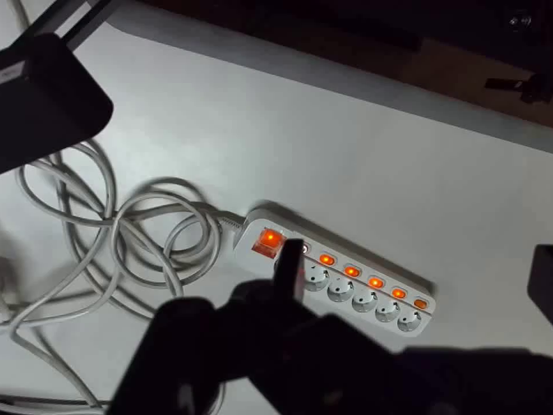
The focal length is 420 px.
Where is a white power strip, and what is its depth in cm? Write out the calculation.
Position in the image: (370, 294)
Edges: (322, 302), (347, 247)
Size in the image = √((347 − 322)² + (302 − 247)²) = 60 px
Actual size ≈ 8.6 cm
Distance from the camera = focal length × actual size ÷ size in the image = 420 × 8.6 ÷ 60 = 60.2 cm
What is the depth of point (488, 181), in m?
0.62
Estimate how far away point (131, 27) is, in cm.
45.2
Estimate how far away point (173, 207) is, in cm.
52.9
